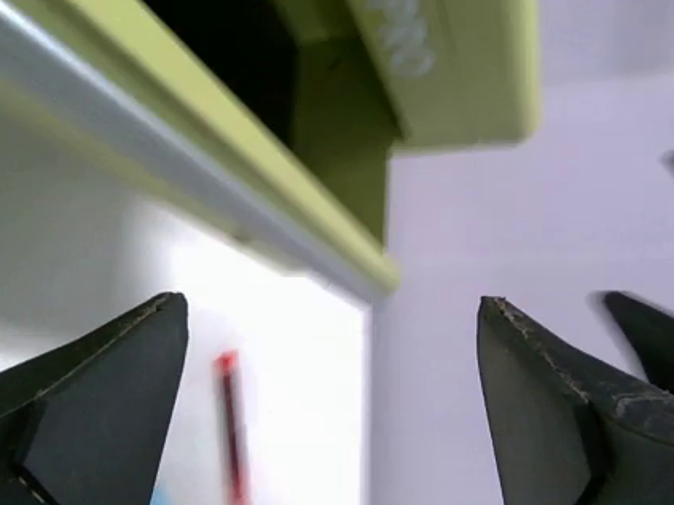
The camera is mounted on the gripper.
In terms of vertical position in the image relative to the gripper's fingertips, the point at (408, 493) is further down.
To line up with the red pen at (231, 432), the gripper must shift left.
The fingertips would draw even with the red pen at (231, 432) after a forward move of 8.0cm.
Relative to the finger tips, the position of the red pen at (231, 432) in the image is lower.
